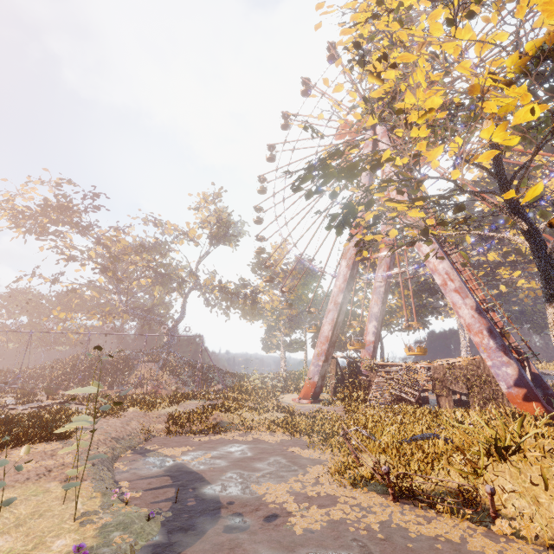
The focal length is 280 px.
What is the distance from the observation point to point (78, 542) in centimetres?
479

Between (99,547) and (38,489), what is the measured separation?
8.99 ft

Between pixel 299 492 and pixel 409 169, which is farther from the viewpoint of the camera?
pixel 409 169

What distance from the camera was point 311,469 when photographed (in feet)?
29.1

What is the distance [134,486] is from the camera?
736 centimetres

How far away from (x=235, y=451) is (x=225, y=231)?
42089 millimetres

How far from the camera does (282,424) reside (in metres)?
15.1

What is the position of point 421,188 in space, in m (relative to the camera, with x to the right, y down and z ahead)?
(6.09, -3.73, 11.64)

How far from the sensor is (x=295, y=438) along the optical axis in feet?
42.6

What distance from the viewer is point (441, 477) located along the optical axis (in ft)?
23.3

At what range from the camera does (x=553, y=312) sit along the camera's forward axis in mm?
7875

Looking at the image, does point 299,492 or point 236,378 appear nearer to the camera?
point 299,492

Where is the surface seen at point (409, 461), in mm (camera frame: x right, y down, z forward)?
(3688, 5163, 7738)

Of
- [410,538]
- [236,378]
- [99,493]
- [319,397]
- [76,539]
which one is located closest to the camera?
[76,539]

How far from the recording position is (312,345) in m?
61.7

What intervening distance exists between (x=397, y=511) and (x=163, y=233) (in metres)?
49.7

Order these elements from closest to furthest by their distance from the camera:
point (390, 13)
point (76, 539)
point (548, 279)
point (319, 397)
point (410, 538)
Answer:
point (76, 539) < point (410, 538) < point (548, 279) < point (390, 13) < point (319, 397)

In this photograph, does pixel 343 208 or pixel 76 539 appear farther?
pixel 343 208

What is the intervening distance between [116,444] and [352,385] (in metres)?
18.6

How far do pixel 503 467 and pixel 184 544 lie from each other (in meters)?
7.04

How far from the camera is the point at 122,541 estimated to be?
16.0 feet

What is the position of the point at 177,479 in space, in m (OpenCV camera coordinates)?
(-2.87, 5.79, 7.94)

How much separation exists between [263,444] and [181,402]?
910 cm
